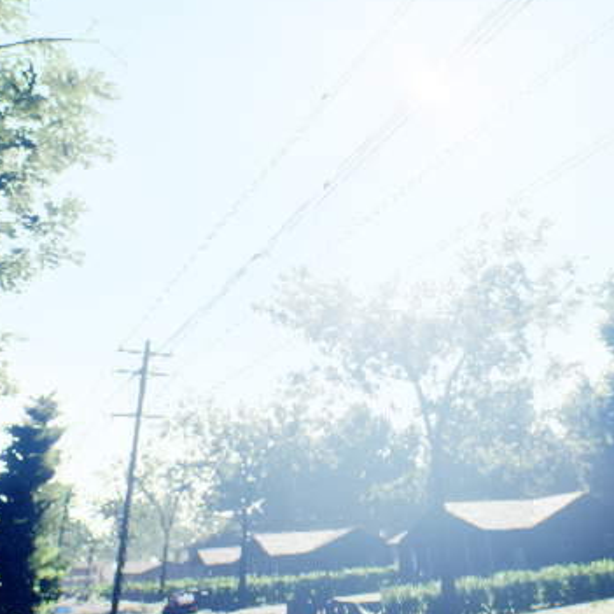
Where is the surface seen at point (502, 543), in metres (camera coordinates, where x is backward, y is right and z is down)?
(-44.01, 15.98, 18.73)

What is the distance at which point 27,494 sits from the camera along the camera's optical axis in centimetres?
4307

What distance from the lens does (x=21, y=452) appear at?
4401 cm

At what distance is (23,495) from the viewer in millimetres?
42946

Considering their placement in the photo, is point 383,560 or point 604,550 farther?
point 383,560

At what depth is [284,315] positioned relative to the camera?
1364 inches

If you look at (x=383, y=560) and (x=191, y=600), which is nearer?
(x=191, y=600)

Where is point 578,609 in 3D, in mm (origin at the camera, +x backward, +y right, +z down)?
(-29270, 14776, 16213)

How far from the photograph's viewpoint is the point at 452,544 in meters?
49.8

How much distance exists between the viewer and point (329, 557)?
67386 millimetres

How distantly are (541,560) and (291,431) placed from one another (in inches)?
1040

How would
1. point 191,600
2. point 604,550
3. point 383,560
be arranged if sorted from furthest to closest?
point 383,560 > point 191,600 > point 604,550

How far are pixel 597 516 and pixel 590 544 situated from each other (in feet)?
8.08

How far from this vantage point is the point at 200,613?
53.6 m

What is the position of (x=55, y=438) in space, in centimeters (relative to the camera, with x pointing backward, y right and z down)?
(-4511, -1764, 934)

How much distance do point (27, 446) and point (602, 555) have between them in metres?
43.8

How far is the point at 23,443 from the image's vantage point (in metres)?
44.3

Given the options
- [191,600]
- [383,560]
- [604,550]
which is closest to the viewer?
[604,550]

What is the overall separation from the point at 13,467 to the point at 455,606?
101ft

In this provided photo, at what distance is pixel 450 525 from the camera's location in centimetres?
4274

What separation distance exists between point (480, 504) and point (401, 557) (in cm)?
1588

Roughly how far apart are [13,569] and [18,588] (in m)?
1.23
